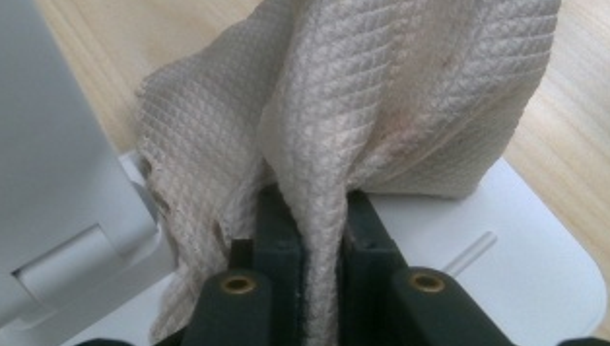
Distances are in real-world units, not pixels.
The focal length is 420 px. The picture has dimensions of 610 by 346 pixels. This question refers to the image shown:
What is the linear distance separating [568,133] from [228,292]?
0.166 m

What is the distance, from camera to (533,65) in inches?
3.35

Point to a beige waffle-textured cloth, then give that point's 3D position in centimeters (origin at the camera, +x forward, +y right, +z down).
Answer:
(401,72), at (8.7, 1.9, -2.0)

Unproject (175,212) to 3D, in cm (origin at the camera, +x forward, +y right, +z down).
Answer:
(10.0, -3.1, 1.0)

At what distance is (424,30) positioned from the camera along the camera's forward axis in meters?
0.084

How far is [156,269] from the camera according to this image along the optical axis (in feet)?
0.339

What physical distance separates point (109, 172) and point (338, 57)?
0.048m

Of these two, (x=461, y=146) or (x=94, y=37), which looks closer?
(x=461, y=146)

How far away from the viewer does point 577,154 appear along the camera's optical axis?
0.174 m

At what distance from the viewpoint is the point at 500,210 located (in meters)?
0.138

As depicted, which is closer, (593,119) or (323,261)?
(323,261)

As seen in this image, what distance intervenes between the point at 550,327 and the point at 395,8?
104 mm

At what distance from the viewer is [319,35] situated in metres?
0.076

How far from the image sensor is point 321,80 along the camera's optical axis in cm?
7.8

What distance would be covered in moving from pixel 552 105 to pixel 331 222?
145mm

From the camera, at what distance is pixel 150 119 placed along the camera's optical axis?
11.8 centimetres

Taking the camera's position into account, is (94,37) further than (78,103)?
Yes

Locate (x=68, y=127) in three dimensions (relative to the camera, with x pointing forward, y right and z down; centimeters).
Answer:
(6.9, -4.0, -0.8)
